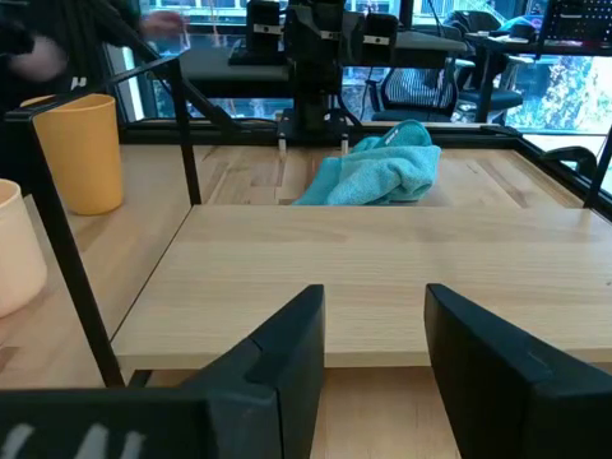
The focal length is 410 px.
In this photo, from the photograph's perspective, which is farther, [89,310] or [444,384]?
[89,310]

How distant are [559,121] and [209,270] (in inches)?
155.41

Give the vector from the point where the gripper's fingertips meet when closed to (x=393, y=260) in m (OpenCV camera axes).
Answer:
(0.049, 0.006, 0.211)

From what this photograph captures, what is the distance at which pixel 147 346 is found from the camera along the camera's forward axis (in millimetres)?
243

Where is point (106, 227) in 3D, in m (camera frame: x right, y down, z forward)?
(-0.215, -0.002, 0.465)

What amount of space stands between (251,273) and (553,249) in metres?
0.252

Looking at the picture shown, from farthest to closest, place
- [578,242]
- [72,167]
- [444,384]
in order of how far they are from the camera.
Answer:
[72,167] > [578,242] > [444,384]

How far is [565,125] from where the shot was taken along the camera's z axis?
3395mm

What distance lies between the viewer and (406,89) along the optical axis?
10.863ft

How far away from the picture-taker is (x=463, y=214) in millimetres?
389

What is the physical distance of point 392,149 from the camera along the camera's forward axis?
0.505 metres

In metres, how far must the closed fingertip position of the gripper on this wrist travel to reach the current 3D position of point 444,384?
0.028

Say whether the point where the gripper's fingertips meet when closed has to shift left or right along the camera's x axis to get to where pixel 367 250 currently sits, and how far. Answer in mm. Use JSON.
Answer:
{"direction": "right", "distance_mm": 31}

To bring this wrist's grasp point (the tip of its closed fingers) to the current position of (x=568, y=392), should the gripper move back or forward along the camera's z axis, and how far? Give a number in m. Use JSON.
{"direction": "back", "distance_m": 0.055}

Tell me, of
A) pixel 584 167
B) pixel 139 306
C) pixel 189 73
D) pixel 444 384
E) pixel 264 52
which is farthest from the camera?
pixel 189 73

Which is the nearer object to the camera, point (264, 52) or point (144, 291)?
point (144, 291)

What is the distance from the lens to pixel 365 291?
285mm

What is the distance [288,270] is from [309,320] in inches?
8.91

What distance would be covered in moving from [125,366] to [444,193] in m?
0.441

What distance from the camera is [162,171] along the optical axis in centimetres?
62.1

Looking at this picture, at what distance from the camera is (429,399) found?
251 mm

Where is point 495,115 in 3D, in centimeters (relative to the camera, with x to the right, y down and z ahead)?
(162.2, -97.8, 339.4)

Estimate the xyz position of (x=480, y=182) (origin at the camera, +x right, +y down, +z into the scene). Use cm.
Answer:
(25.4, -6.8, 58.0)

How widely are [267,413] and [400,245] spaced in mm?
301

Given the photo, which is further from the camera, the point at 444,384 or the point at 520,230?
the point at 520,230

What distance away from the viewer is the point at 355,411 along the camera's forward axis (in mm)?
247

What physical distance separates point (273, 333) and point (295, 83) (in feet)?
2.179
